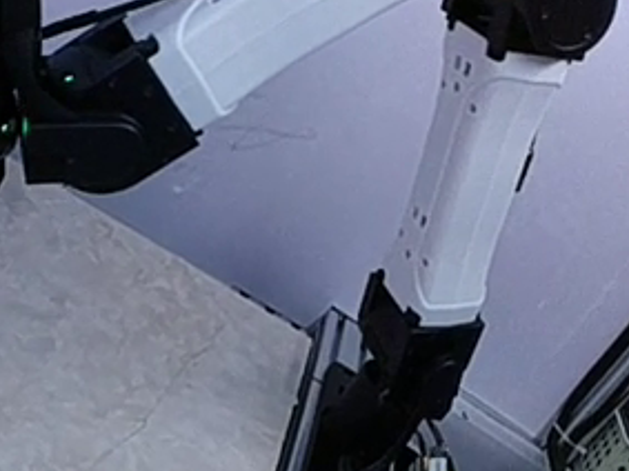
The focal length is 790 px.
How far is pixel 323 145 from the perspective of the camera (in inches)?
29.79

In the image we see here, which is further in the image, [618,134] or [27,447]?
[618,134]

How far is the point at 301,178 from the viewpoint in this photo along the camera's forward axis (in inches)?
30.33

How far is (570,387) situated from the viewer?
805 millimetres

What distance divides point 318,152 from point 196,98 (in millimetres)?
406

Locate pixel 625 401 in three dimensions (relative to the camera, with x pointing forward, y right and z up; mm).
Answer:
(838, 359, -175)

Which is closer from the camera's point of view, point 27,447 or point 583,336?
point 27,447

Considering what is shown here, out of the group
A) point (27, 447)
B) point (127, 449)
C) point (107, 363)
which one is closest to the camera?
point (27, 447)

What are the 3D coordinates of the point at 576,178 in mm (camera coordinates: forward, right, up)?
(737, 255, 59)

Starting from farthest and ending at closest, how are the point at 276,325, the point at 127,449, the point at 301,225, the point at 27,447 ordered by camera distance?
the point at 301,225 > the point at 276,325 > the point at 127,449 > the point at 27,447

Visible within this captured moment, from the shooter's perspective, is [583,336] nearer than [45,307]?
No

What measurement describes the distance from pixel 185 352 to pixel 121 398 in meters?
0.099

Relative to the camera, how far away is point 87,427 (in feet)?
1.517

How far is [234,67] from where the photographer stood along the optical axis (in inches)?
14.19

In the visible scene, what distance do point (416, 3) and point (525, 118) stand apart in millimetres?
292

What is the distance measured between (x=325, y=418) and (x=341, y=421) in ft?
0.057

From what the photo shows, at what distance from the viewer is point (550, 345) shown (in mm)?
793

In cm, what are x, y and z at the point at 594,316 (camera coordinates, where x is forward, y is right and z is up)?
(77.7, 29.1, -7.5)

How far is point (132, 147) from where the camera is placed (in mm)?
353

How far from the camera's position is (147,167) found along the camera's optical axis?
0.361 metres

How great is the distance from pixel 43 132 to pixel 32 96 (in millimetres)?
17

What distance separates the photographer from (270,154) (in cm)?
76.5

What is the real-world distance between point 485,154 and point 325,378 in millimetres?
285
